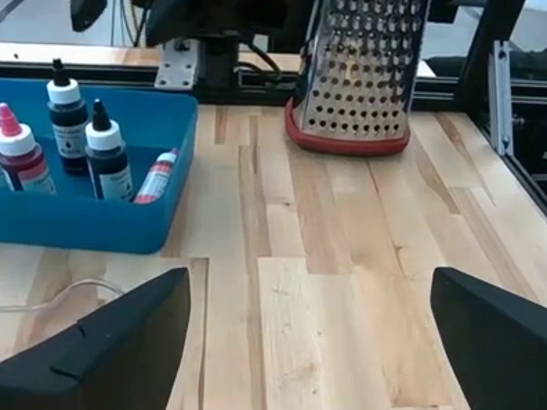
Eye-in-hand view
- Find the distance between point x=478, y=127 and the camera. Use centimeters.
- That's 61.7 cm.
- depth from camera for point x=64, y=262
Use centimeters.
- The depth is 38.5 cm.
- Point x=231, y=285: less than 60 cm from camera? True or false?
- True
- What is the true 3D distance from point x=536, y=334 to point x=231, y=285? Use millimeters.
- It comes to 322 mm.
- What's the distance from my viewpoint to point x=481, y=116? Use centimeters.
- It's about 62.5 cm away.
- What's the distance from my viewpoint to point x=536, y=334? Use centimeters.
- It's about 7.1 cm away.
